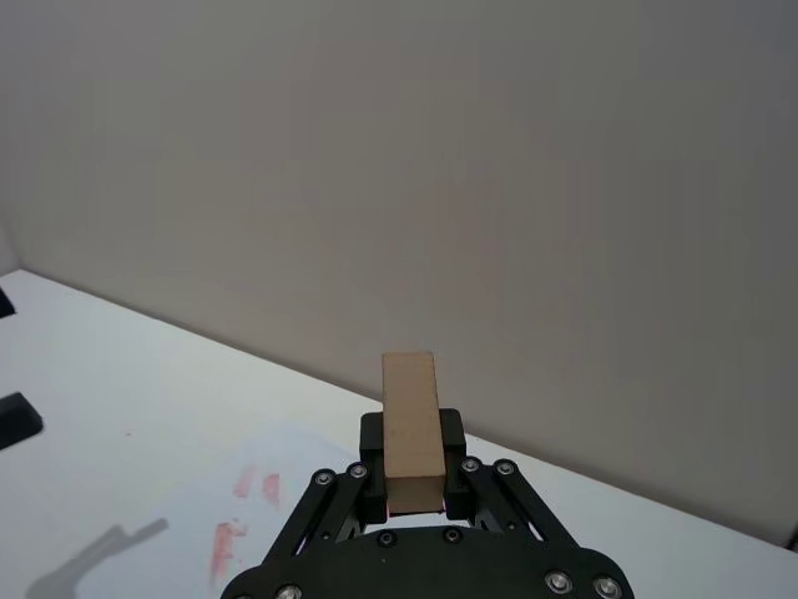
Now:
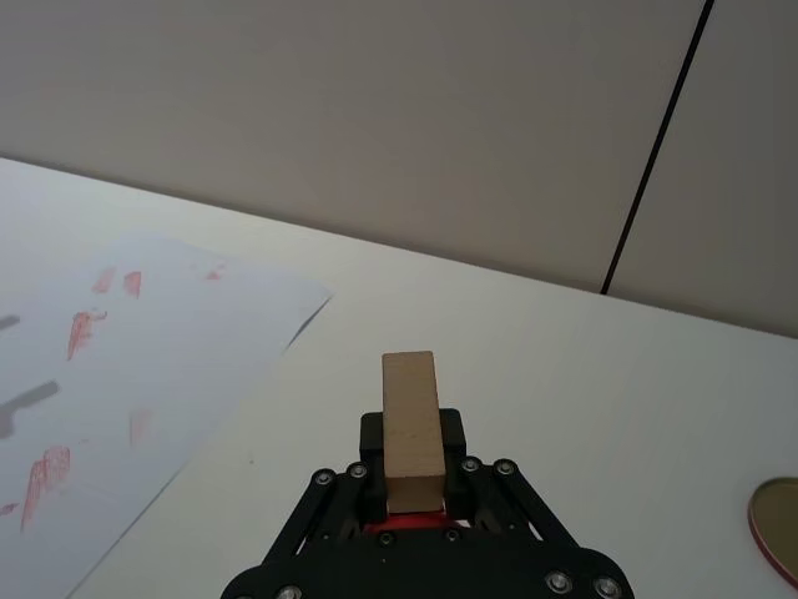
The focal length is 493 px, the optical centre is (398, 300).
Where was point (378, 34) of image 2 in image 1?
[533, 268]
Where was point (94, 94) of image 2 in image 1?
[244, 280]
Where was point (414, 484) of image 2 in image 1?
moved
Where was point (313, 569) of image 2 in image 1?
on the gripper
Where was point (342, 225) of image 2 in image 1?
[473, 424]
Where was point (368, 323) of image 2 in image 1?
hidden
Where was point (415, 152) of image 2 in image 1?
[563, 374]
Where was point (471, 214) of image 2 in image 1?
[624, 439]
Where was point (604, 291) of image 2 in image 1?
[795, 548]
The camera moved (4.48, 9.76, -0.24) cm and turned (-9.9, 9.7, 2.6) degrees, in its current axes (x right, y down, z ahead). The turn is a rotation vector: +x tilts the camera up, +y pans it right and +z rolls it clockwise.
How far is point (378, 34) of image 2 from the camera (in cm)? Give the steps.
Match in image 1: (533, 268)
Lens distortion: small
Without the rotation = (533, 268) rotated by (9.9, -9.7, -2.6) degrees = (445, 179)
Shift in y = 179 - 34 = 145 px
Pixels from centre = 179 - 300 = -121 px
Depth = (focal length · move down - pixels from centre · move ahead) / shift = (493 · 9.76 - (-121) · (-0.24)) / 145 = (4811.68 - 29.04) / 145 = 4782.64 / 145 = 33.0 cm
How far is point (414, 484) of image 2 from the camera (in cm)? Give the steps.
Match in image 1: it moved, so can't triangulate
Estimated depth ≈ 15.1 cm
